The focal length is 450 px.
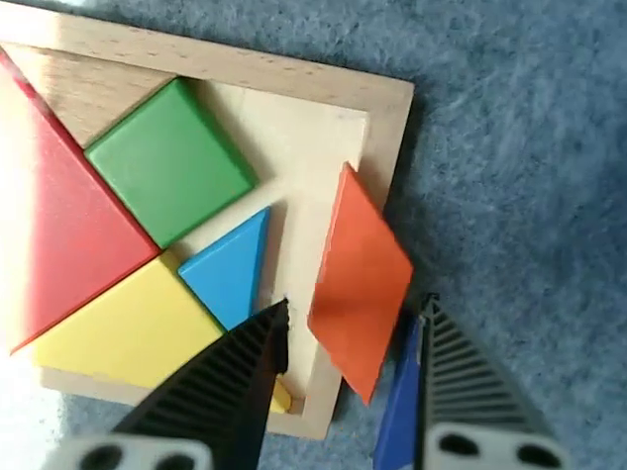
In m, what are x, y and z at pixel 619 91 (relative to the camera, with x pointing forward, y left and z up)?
(0.117, -0.080, 0.038)

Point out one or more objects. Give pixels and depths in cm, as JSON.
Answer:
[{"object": "wooden tray", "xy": [390, 117], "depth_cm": 11.6}, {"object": "red triangle", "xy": [67, 245], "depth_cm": 13.5}, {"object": "orange parallelogram", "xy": [360, 284], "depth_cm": 12.1}]

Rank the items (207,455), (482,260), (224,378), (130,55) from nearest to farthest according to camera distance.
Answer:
(207,455) → (224,378) → (130,55) → (482,260)

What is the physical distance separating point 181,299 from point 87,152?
5.0cm

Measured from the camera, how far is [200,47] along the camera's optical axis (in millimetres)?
113

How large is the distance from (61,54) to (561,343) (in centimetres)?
16.9

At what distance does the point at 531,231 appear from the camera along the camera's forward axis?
132 millimetres

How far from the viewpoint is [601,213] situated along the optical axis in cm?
12.9

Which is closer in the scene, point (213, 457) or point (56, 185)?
point (213, 457)

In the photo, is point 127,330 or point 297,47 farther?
point 127,330

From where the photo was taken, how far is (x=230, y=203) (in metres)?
0.127

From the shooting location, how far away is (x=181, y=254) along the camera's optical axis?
14.0cm

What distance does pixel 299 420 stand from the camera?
15.2cm

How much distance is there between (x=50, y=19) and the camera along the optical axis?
114 millimetres

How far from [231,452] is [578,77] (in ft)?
0.398

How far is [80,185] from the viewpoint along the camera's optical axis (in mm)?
128

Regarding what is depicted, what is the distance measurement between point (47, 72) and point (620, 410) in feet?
0.679

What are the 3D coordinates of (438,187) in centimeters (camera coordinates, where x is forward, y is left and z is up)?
(13.0, -3.6, 1.4)
